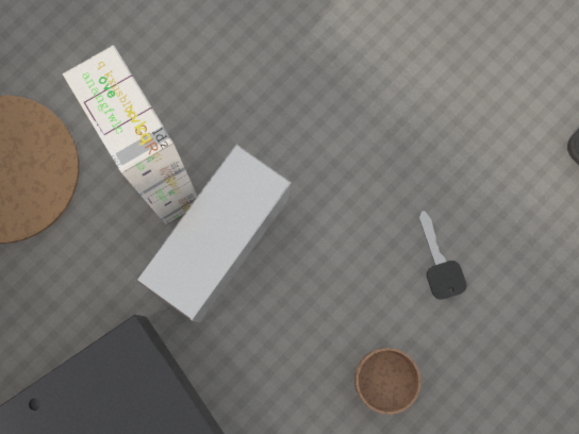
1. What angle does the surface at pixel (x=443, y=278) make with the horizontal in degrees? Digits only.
0
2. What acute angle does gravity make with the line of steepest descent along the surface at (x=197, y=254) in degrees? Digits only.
90
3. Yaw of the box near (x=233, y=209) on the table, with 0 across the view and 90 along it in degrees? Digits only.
55
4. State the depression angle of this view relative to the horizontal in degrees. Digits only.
80
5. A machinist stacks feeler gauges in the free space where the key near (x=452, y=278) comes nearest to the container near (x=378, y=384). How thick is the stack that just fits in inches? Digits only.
1.6
